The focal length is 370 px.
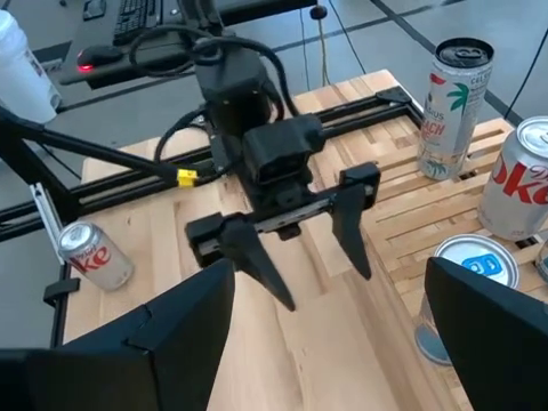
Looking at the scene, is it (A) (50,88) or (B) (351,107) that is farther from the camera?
(A) (50,88)

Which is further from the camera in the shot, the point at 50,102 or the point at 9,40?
the point at 50,102

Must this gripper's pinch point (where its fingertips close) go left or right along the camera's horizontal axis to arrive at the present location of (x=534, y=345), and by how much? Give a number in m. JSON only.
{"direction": "right", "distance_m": 0.027}

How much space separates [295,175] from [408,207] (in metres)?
0.18

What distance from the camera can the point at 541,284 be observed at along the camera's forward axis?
13.60 inches

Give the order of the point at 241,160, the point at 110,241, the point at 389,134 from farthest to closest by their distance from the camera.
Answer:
1. the point at 389,134
2. the point at 110,241
3. the point at 241,160

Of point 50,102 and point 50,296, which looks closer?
point 50,296

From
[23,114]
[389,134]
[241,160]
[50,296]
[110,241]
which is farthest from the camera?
[23,114]

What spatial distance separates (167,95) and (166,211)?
2.10 metres

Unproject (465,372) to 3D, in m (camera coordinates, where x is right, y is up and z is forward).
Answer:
(0.045, -0.039, 0.083)

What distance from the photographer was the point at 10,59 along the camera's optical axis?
2.37m

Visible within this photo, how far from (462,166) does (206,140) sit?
0.56 meters

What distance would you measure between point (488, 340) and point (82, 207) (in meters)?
0.81

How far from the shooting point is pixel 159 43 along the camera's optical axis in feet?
3.50

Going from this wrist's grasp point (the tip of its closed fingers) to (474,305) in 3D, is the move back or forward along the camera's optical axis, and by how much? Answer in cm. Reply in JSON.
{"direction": "back", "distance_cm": 3.0}

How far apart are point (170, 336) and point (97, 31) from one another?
1.32 metres

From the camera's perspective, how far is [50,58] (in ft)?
10.59

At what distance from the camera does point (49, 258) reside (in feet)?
5.99

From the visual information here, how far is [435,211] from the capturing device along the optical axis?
1.386 ft

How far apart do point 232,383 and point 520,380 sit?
50.0 centimetres

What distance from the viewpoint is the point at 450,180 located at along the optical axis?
17.57 inches

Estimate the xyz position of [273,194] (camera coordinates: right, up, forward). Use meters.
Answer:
(0.000, 0.009, 0.323)

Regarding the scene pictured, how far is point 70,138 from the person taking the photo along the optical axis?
0.65m

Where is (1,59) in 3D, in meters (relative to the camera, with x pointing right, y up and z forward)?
(-1.630, 0.875, 2.334)

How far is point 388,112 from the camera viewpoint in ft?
2.57

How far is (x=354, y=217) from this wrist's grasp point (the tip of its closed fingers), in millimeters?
217

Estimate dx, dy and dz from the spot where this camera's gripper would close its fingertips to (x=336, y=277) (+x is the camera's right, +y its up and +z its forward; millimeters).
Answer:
(80, -95, 470)
